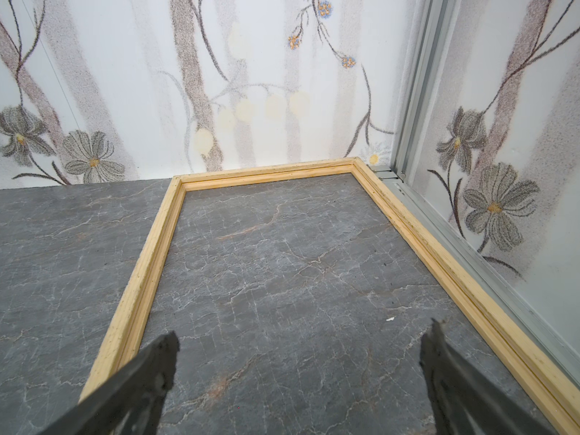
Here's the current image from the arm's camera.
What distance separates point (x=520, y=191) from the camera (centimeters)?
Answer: 28.3 centimeters
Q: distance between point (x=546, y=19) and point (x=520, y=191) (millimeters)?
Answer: 168 millimeters
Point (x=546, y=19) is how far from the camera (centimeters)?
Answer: 23.8 centimeters
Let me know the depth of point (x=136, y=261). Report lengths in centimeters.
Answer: 29.7 centimeters
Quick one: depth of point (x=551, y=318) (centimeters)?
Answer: 26.4 centimeters
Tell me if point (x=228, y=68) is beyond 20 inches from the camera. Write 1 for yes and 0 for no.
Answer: 0
